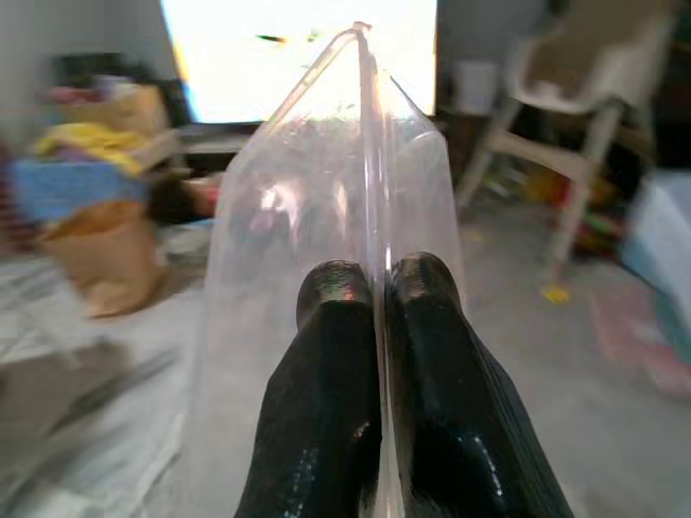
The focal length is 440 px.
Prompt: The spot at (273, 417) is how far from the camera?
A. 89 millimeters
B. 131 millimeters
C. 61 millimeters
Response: C. 61 millimeters

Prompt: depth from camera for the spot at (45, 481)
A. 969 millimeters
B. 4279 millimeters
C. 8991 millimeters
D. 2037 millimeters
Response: A. 969 millimeters

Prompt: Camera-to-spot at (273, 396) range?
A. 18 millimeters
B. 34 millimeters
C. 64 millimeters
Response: C. 64 millimeters

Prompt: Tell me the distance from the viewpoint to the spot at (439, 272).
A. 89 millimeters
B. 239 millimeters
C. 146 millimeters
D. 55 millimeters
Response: A. 89 millimeters

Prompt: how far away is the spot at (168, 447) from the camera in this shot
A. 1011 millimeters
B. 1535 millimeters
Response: A. 1011 millimeters

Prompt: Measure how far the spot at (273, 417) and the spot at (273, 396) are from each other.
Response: 4 millimeters

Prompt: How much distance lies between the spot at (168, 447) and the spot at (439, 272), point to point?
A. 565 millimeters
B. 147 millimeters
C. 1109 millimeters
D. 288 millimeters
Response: C. 1109 millimeters

